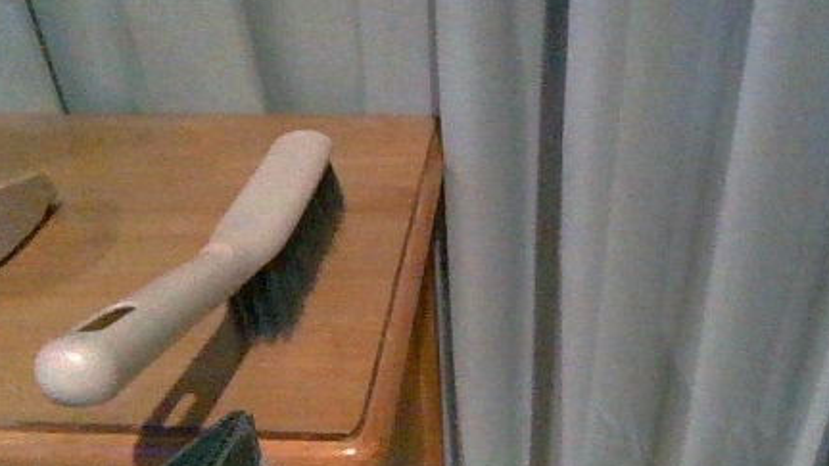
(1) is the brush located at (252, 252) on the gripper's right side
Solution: nope
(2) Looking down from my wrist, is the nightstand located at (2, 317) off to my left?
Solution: yep
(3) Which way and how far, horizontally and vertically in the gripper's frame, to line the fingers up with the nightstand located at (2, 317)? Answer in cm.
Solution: left by 28.3, down by 16.2
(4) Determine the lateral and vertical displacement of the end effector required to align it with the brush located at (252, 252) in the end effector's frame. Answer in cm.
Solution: left by 13.3, down by 11.3
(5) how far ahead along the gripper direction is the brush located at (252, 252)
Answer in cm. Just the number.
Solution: 25.7
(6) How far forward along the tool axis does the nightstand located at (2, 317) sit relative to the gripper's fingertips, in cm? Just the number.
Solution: 27.1
